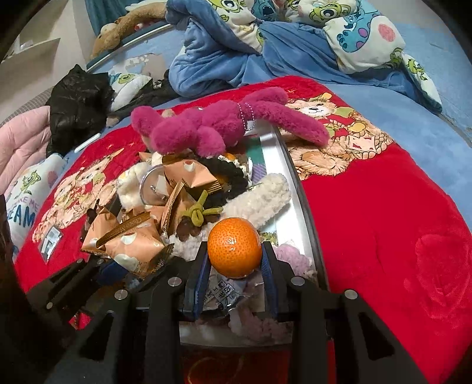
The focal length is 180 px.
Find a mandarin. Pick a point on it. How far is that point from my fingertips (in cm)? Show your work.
Where the fingertips would meet: pixel (236, 250), depth ≈ 12.9 cm
Mandarin: pixel (235, 250), depth ≈ 9.8 cm
Forward = object depth − fingertip depth = 9.8 − 12.9 = -3.1 cm
Right of the fingertips ≈ -0.1 cm
Down from the fingertips ≈ -0.9 cm
Total distance = √(forward² + right² + down²) = √((-3.1)² + (-0.1)² + (-0.9)²) = 3.2 cm
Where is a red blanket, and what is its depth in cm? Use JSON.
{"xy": [369, 235], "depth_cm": 12.8}
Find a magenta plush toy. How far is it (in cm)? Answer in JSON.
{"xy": [210, 130], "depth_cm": 17.5}
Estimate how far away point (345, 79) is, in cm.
49.2
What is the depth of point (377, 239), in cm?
12.2
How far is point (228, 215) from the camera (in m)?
0.13
